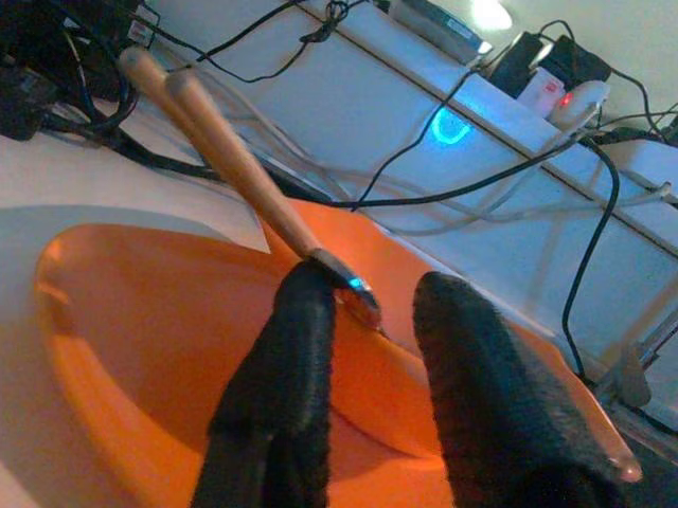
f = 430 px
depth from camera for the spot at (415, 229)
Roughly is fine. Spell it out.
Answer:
fifty-four centimetres
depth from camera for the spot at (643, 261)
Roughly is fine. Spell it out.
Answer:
fifty-three centimetres
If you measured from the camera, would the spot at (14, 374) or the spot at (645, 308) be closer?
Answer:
the spot at (14, 374)
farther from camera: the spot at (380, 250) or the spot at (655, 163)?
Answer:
the spot at (655, 163)
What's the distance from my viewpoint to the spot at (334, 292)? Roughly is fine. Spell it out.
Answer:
ten centimetres
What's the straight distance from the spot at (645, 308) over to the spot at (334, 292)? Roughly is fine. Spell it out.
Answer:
sixty centimetres
